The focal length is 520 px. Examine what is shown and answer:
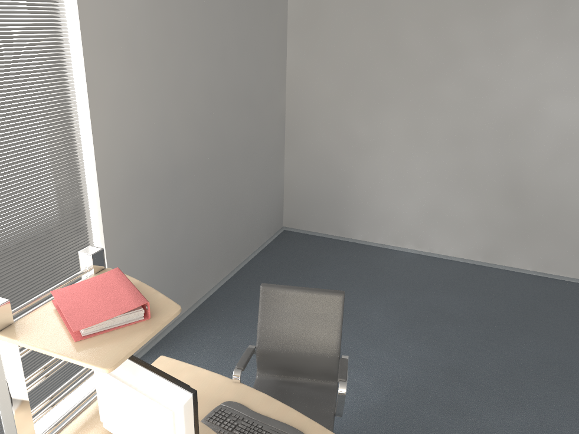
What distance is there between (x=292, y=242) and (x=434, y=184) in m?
1.74

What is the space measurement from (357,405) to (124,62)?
2.78 m

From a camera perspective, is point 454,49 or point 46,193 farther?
point 454,49

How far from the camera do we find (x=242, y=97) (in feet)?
16.3

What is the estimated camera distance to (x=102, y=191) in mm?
3392

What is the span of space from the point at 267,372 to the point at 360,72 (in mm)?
3593

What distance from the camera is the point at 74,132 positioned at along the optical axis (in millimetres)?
3179

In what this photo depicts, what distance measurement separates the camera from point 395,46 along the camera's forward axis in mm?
5336

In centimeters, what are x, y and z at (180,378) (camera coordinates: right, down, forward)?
(-56, 84, 271)

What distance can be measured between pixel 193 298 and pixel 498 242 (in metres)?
3.25

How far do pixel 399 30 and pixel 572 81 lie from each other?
1697mm

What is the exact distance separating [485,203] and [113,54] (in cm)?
397

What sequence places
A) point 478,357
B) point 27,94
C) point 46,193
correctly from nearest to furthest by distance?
point 27,94
point 46,193
point 478,357

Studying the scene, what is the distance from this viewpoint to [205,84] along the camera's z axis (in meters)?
4.34

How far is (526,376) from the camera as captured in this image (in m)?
3.94

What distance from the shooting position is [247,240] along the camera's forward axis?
221 inches

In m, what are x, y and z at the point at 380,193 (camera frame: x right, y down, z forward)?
(1.03, -0.27, 5.91)

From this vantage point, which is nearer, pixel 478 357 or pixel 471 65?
pixel 478 357

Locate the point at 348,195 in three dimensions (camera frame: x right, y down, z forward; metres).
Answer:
(0.68, -0.25, 6.07)

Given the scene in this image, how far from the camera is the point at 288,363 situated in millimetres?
3017

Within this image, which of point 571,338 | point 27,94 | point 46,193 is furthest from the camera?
point 571,338

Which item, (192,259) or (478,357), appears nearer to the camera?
(478,357)

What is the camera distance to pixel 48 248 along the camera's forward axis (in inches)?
123
